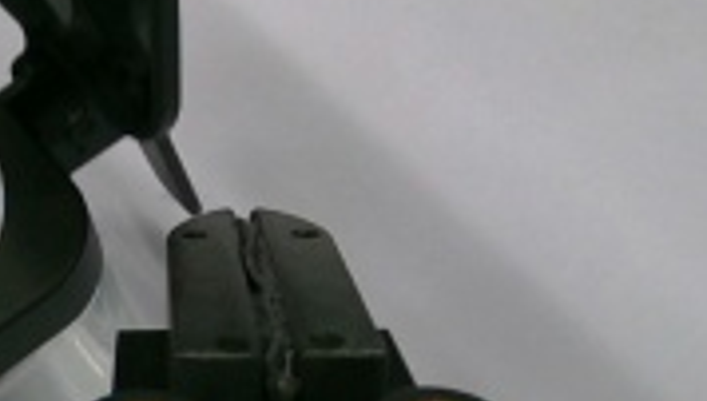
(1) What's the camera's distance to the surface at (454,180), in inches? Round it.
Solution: 10 in.
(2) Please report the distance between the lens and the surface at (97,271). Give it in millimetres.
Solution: 153 mm.
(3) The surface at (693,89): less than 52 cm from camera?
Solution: Yes.
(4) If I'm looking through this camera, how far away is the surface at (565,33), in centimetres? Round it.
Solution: 28 cm.
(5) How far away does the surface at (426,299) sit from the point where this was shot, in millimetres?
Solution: 235 mm.
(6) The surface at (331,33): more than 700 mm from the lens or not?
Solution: No.
